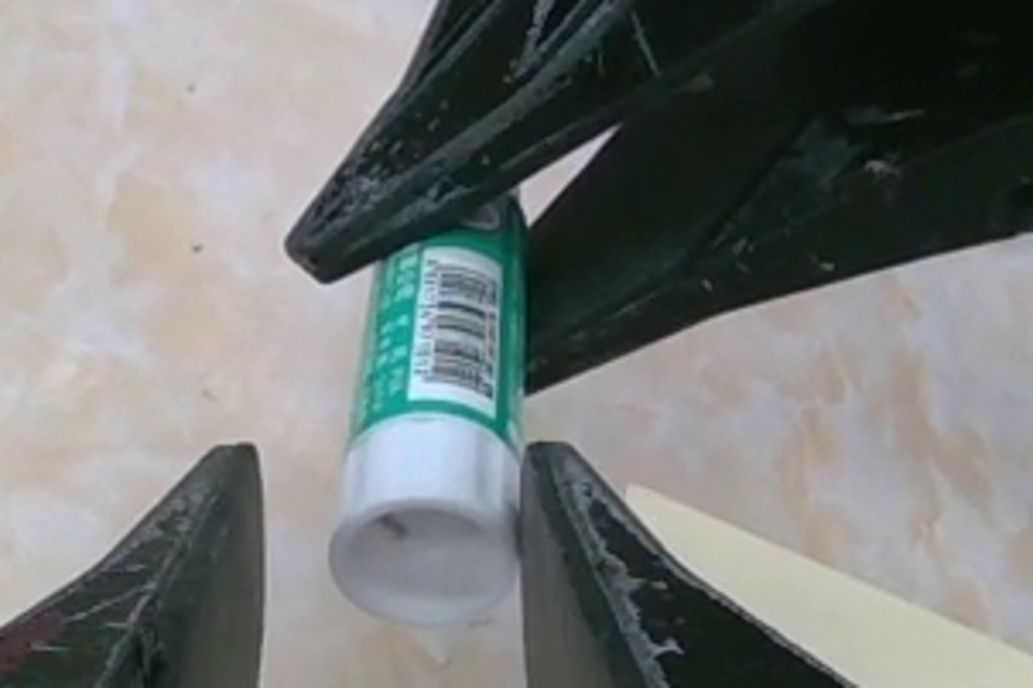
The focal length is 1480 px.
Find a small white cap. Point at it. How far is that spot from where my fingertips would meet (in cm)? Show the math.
Where the fingertips would meet: pixel (392, 488), depth ≈ 14.9 cm
Small white cap: pixel (425, 566), depth ≈ 15.0 cm
Ahead = object depth - fingertip depth = 15.0 - 14.9 = 0.1 cm
Right of the fingertips ≈ 0.3 cm
Down from the fingertips ≈ 0.8 cm
Total distance = √(ahead² + right² + down²) = √(0.1² + 0.3² + 0.8²) = 0.9 cm
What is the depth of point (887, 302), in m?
0.381
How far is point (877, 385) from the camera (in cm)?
36.6
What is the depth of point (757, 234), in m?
0.172
